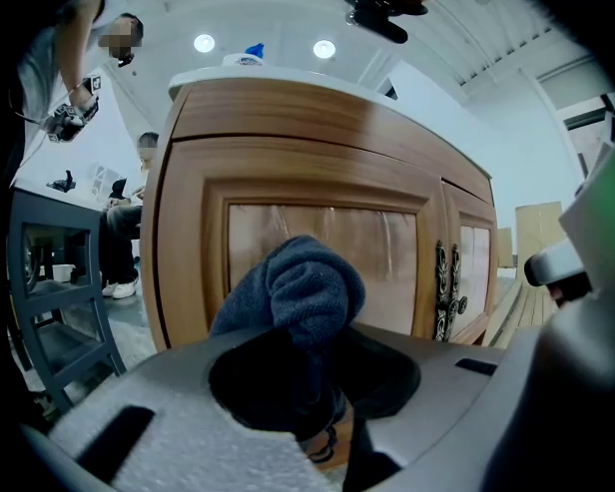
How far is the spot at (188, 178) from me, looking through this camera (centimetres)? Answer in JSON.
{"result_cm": 8.4}
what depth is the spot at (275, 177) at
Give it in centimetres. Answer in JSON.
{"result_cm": 9.8}
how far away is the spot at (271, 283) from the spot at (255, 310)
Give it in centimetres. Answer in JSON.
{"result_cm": 1.8}
